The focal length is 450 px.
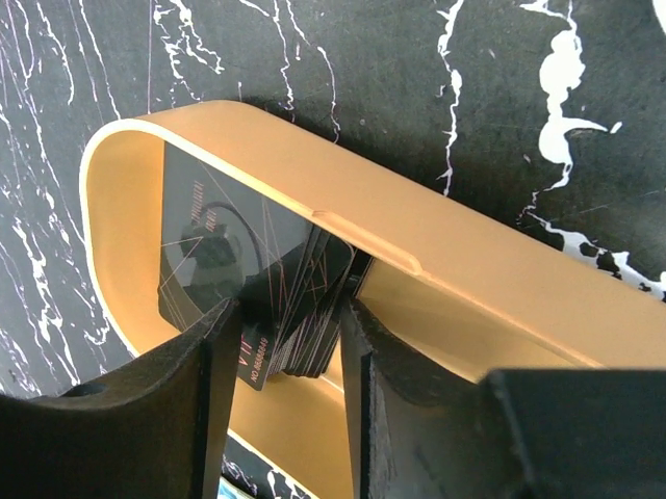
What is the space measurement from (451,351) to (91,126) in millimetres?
177

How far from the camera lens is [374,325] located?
0.113 metres

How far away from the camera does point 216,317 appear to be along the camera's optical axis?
0.120 metres

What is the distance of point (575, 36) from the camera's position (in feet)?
0.318

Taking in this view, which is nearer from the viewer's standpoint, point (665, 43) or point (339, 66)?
point (665, 43)

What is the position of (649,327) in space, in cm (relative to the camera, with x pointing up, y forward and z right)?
(-1.6, 9.6, 6.6)

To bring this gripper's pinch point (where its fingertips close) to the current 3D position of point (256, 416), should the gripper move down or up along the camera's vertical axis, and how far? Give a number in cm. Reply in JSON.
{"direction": "down", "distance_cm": 4.2}

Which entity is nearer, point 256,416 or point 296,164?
point 296,164

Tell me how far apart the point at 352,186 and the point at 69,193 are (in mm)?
187

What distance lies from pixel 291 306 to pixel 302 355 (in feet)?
0.093

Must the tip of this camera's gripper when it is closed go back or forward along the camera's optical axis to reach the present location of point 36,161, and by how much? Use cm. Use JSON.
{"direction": "forward", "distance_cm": 8.4}

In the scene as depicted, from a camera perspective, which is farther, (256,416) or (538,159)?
(256,416)

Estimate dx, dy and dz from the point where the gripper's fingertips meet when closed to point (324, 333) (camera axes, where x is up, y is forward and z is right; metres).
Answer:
(-0.010, 0.006, 0.011)

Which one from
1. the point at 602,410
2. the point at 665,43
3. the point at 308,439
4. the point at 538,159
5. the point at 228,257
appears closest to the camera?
the point at 602,410

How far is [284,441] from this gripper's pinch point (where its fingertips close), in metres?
0.050

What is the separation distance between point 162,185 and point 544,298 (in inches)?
4.66

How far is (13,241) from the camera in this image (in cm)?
29.5

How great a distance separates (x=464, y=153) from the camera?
0.119 meters

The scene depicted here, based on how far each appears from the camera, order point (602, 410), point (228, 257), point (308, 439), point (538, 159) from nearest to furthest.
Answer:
point (602, 410) → point (538, 159) → point (228, 257) → point (308, 439)

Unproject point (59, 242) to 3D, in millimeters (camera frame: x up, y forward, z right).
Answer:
(4, 259, -162)

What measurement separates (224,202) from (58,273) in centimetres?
20.8

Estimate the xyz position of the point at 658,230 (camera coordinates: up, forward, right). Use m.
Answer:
(0.004, 0.104, 0.073)

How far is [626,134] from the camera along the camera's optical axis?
0.327 feet

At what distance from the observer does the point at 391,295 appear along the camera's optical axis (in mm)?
146

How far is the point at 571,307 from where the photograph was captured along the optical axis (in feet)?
0.305

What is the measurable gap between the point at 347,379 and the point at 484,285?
0.050 m

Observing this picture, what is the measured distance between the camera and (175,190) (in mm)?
139
